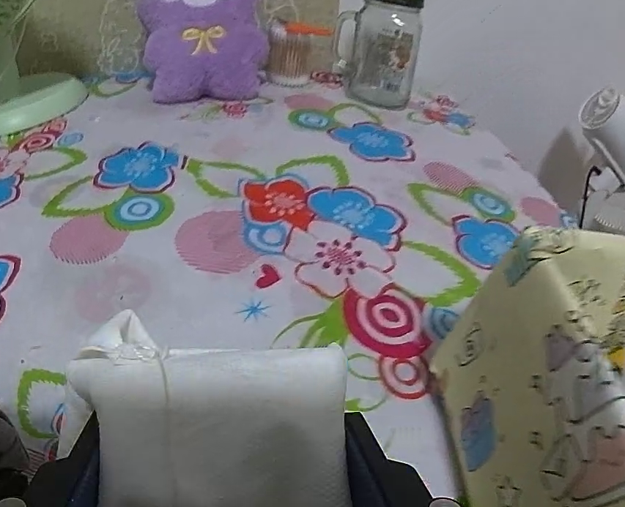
Query: Looking at this photo, what's the depth of the spot at [220, 75]? Reply in plain English.
Result: That's 45.9 centimeters.
Query: Farther one, the spot at [324, 119] or the spot at [56, 333]? Reply in plain English.
Result: The spot at [324, 119], I'd say.
Query: Which of the spot at [1, 140] or the spot at [572, 477] is the shorter distance from the camera? Reply in plain English.
Result: It looks like the spot at [572, 477] is nearer.
